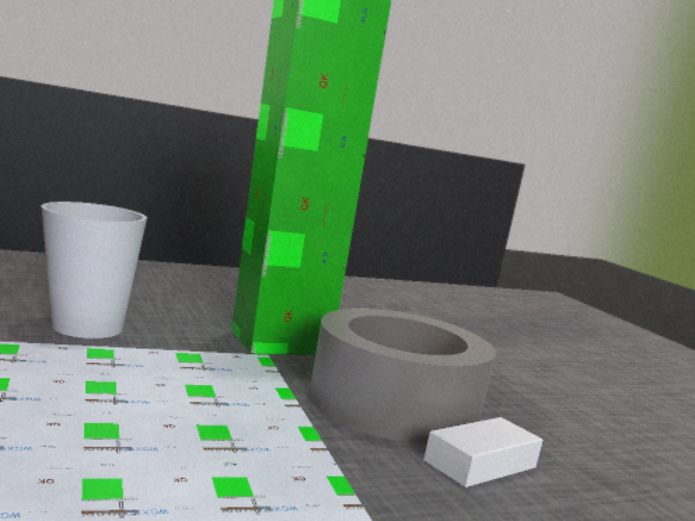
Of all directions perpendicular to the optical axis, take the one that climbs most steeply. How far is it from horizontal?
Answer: 80°
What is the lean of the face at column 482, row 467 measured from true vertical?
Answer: 0°
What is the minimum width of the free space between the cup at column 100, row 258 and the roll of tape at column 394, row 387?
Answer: 14 centimeters
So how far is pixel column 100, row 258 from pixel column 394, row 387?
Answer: 21 centimeters
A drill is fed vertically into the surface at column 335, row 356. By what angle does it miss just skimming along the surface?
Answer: 0°
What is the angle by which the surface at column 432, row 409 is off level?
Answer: 90°
